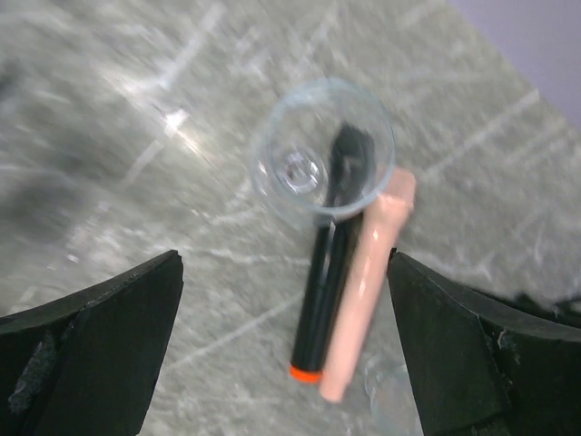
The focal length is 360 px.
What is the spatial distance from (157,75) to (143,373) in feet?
1.006

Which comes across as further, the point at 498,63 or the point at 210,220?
the point at 498,63

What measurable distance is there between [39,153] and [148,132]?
3.95 inches

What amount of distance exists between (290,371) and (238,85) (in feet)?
0.932

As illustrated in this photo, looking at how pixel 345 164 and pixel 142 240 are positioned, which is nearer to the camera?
pixel 345 164

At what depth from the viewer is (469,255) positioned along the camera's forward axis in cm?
39.0

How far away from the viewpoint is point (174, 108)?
1.131 ft

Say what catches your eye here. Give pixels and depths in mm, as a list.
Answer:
- pink tube [363,291]: 339 mm

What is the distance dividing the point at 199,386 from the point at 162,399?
0.037 m

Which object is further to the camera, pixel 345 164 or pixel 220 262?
pixel 220 262

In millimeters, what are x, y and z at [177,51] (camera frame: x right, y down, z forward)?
(-116, -159, 344)

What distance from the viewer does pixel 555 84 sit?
38.0cm

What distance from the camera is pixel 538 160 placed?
399 mm

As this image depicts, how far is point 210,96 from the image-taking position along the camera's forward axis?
34.9cm

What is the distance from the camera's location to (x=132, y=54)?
0.338 m

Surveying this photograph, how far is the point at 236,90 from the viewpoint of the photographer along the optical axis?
352 mm

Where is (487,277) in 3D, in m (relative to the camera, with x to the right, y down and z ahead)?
(0.211, 0.068, 0.394)

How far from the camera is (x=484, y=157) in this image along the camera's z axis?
390 mm
